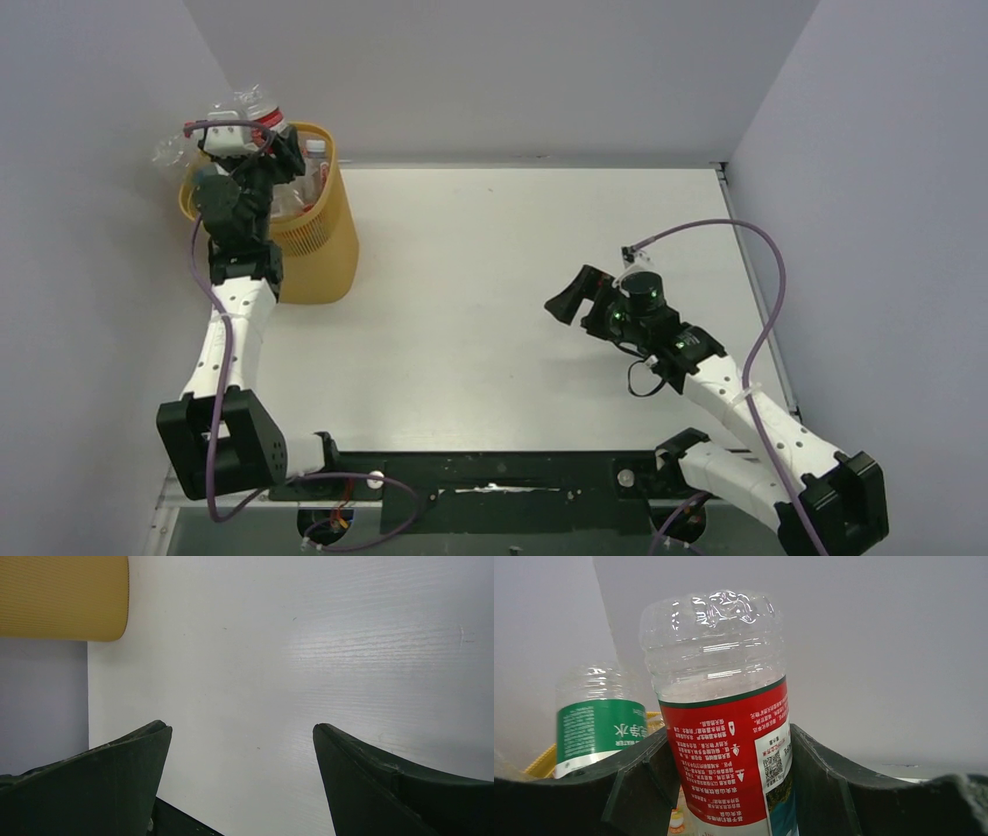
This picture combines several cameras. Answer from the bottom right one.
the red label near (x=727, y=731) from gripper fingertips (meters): 0.056
